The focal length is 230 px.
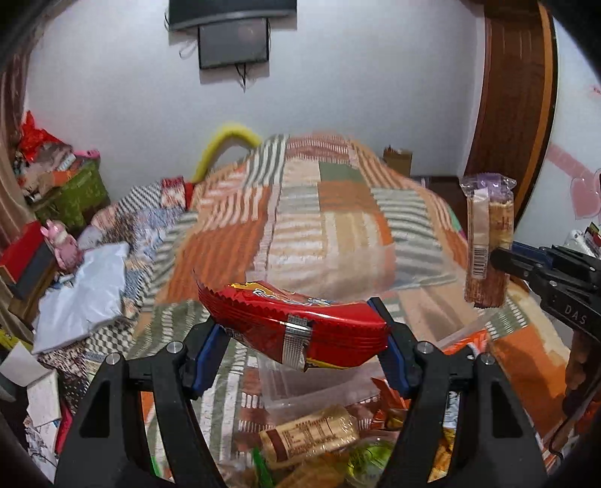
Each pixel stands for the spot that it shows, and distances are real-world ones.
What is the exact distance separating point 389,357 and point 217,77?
4.881 ft

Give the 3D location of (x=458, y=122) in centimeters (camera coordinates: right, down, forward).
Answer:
(144.3, -110.8, 154.7)

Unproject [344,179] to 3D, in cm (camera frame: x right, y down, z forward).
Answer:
(9.7, -14.1, 50.1)

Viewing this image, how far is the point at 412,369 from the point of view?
63 mm

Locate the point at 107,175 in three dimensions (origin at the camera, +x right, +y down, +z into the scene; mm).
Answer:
(-1368, -473, 1151)

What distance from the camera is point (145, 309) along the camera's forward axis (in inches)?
13.96

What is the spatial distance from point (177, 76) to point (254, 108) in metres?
0.544

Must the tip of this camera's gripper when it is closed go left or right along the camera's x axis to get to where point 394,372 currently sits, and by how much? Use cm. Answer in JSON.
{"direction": "right", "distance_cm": 3.4}

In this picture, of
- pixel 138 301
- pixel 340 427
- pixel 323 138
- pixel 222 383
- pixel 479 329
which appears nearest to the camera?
pixel 340 427

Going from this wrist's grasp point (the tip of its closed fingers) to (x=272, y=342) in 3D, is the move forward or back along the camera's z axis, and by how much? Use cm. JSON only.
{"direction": "back", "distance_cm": 4.4}

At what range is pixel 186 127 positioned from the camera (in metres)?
1.174

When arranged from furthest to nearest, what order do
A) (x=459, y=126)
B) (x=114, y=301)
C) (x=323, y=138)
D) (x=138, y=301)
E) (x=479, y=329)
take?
(x=459, y=126) → (x=323, y=138) → (x=138, y=301) → (x=114, y=301) → (x=479, y=329)

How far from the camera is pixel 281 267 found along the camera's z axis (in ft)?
1.042

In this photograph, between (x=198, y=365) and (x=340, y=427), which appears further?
(x=340, y=427)

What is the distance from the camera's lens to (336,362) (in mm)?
84

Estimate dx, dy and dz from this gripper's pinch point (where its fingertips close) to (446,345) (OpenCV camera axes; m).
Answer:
(0.125, 0.054, 0.025)

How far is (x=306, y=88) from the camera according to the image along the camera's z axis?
120.6 centimetres

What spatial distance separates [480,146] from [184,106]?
2.425 metres

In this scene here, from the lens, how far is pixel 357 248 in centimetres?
33.7

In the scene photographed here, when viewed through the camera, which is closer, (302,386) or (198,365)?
(198,365)

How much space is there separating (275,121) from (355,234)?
1241 mm

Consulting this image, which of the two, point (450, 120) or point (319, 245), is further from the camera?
point (450, 120)

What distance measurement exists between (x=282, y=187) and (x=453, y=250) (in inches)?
15.04

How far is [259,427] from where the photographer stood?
0.564 feet

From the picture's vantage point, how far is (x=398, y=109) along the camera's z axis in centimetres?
140.5

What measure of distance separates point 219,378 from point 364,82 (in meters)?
1.680

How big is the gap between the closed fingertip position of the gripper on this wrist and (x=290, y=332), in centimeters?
4.6
